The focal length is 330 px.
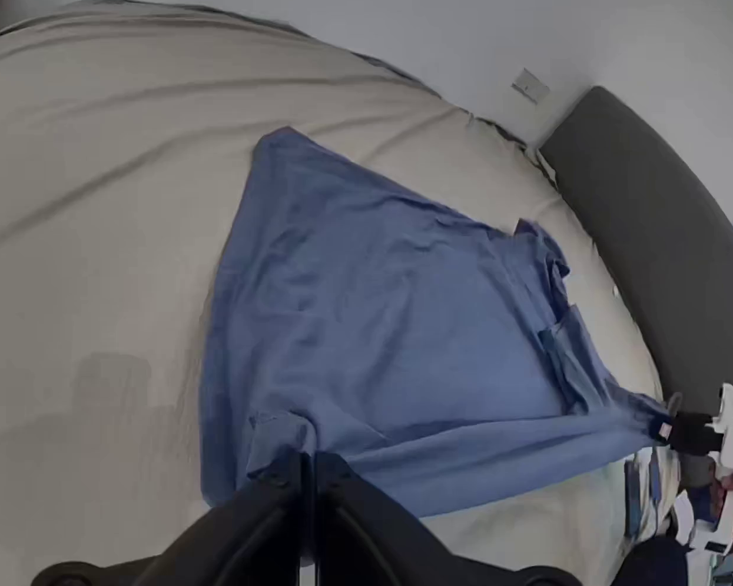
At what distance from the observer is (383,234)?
392 millimetres

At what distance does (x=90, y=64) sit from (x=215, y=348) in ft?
1.861

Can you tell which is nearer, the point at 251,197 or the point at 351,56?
the point at 251,197

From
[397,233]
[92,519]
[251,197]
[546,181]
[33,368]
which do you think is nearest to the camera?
[92,519]

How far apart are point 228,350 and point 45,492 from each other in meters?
0.169

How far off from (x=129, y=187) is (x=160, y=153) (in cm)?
6.9

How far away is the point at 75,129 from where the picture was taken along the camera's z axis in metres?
0.264

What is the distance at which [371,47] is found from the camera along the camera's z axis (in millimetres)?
982

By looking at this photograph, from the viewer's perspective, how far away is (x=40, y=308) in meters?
0.168

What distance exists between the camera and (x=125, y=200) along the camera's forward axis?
255mm

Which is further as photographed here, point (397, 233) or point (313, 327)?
point (397, 233)

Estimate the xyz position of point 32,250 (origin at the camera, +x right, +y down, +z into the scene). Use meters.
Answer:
(-0.274, -0.042, 0.181)

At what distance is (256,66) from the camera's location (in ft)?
1.828

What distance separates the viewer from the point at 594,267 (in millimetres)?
917

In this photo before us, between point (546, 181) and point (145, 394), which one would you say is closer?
point (145, 394)

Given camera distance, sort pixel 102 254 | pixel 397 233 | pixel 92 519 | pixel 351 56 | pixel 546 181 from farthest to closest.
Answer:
pixel 546 181
pixel 351 56
pixel 397 233
pixel 102 254
pixel 92 519

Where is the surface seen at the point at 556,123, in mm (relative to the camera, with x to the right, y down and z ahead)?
(916, -791, 1310)

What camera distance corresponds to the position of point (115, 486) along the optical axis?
5.65 inches

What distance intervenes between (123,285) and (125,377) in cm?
7.8

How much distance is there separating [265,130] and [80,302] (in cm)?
34.3

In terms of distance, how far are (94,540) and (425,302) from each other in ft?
1.183

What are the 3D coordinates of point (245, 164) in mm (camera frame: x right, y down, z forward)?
(-138, -156, 362)

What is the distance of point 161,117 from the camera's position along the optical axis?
0.342 m
